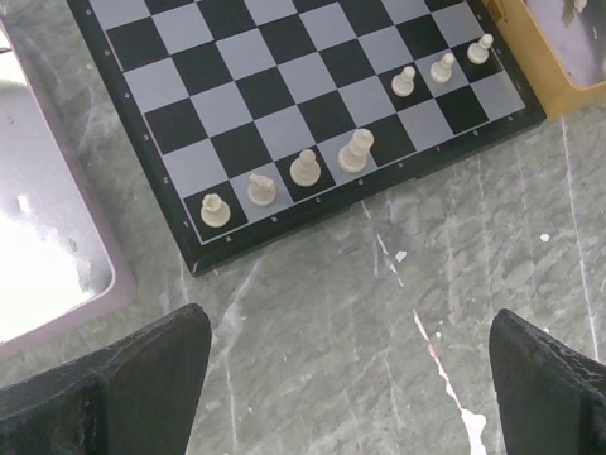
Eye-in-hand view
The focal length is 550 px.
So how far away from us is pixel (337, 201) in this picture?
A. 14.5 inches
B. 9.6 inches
A

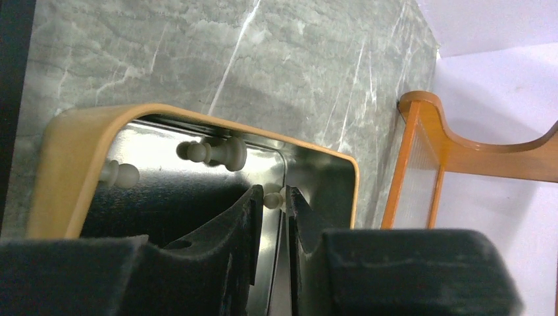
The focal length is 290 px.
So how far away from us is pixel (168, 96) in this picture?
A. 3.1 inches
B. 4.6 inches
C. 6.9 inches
B

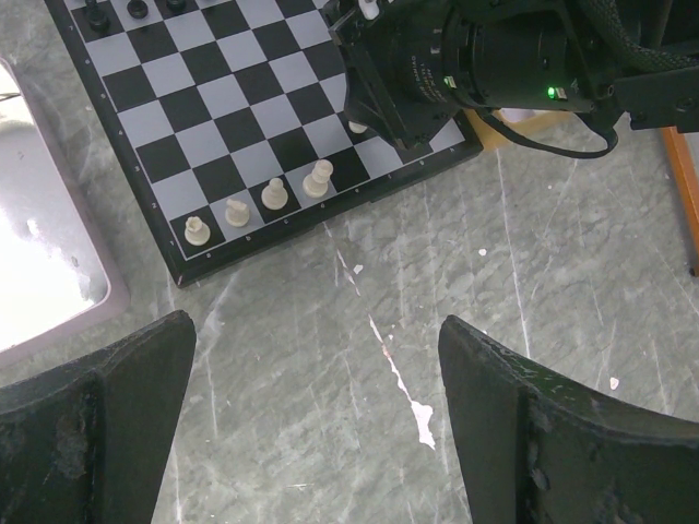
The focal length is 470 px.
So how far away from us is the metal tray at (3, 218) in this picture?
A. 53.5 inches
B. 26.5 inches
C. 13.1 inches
C

